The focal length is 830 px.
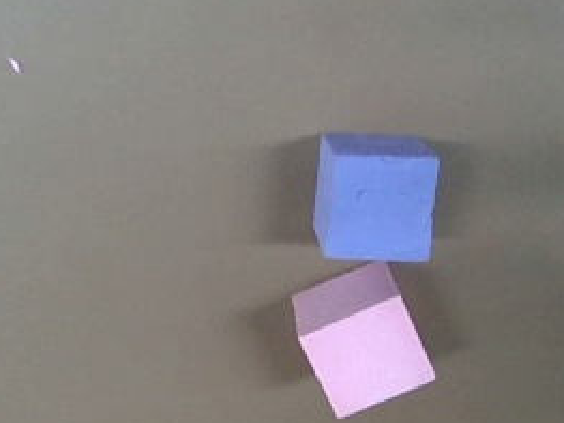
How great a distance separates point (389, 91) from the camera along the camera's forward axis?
19.64 inches

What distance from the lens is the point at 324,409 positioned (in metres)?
0.56

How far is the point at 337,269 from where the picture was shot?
53.2 cm

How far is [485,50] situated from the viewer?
0.49 m

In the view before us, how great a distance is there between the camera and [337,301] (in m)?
0.50

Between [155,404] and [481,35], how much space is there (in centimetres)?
31.4

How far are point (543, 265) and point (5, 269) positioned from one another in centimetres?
34.2

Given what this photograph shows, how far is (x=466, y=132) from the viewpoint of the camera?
1.671ft

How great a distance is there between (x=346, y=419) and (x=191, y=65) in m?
0.26

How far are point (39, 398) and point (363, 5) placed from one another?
0.33 meters

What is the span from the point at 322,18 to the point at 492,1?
10.0 centimetres

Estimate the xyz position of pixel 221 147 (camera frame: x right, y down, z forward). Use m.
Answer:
(-0.037, -0.039, 0.503)

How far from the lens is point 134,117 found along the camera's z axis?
19.43 inches

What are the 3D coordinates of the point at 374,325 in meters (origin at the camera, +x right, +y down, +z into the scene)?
(0.052, 0.065, 0.481)

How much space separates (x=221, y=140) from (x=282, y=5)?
88 millimetres

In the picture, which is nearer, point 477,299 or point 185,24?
point 185,24

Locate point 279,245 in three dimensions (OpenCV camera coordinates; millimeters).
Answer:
(-2, 21, 525)

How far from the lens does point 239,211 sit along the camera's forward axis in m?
0.52

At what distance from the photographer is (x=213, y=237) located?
52.0cm

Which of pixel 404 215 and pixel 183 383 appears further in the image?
pixel 183 383
